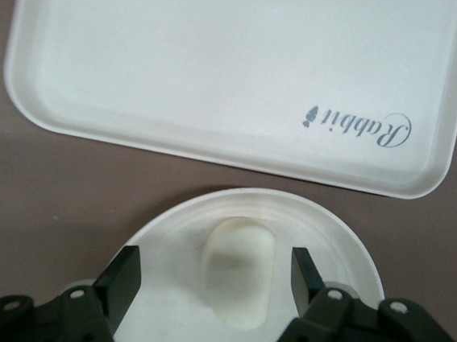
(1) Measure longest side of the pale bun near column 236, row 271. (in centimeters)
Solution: 6.2 cm
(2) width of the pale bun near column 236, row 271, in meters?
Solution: 0.041 m
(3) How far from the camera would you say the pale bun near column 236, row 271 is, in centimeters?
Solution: 18.3 cm
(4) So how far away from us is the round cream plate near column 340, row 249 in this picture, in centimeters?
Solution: 21.6 cm
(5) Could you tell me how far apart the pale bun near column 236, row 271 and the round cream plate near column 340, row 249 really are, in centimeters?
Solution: 8.0 cm
